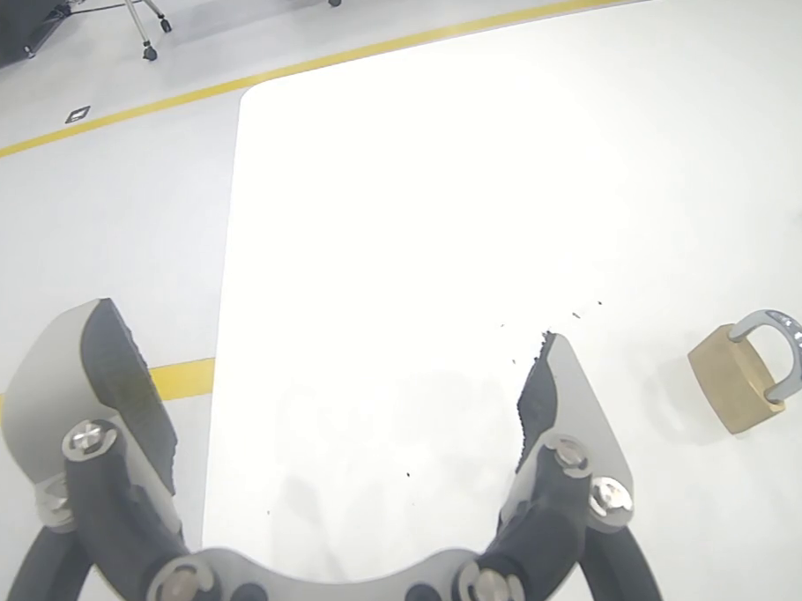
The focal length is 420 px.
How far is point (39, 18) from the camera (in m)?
3.06
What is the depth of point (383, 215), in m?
0.32
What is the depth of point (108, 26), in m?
2.88
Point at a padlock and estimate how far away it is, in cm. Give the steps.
Pixel: (742, 391)
Edges: (734, 324), (781, 410)
Span in pixels = sqrt((781 - 734)**2 + (410 - 324)**2) = 98 px
Real span ~ 4.2 cm
Depth = focal length * real span / span in pixels = 420 * 4.2 / 98 = 18.0 cm
